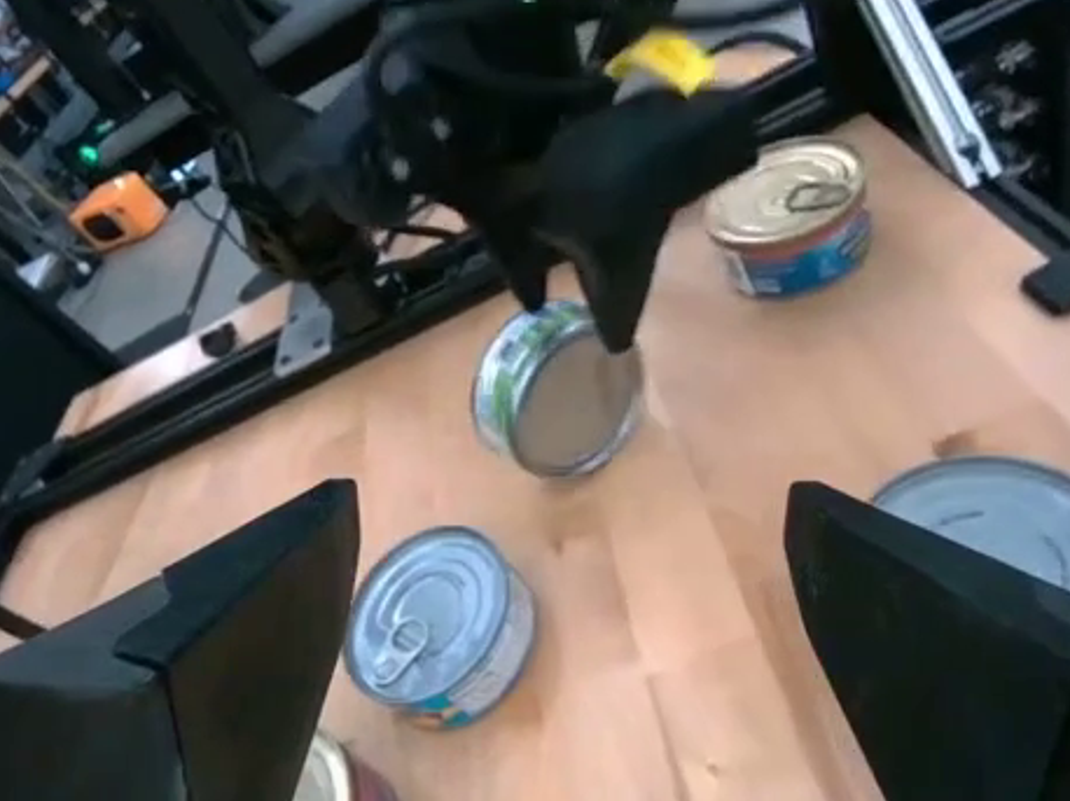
Should the plain-lidded tin seen at x=445, y=608 go down or up in the frame in order to reach the gold-lidded tin seen at x=788, y=213?
Answer:
Up.
From the camera's view, to reach the gold-lidded tin seen at x=788, y=213, which way must the plain-lidded tin seen at x=445, y=608 travel horizontally?
Answer:
Right.
Would the plain-lidded tin seen at x=445, y=608 be narrow enough to fit between fingers spread 4cm apart? Yes or no?
Answer:
No.
Is the gold-lidded tin seen at x=788, y=213 too wide for the fingers, given they open to 10cm? Yes or no?
Answer:
No.
